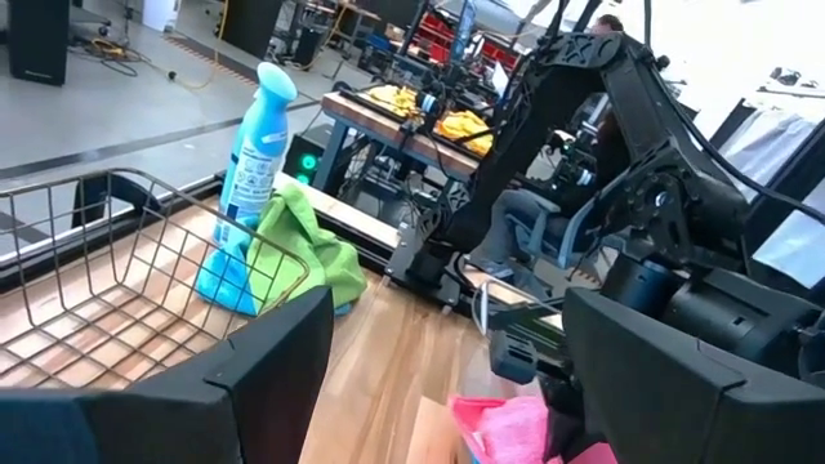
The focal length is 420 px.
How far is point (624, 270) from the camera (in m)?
0.33
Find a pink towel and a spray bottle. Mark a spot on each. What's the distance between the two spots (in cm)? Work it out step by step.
Pink towel: at (503, 424), depth ≈ 42.8 cm
Spray bottle: at (259, 148), depth ≈ 51.2 cm
Gap in the image plane ≈ 41.3 cm
Depth gap = 51.2 - 42.8 = 8.4 cm
Distance = sqrt(gap in the image plane^2 + depth gap^2) = sqrt(41.3^2 + 8.4^2) = 42.1 cm
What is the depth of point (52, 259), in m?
0.42
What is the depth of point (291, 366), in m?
0.08
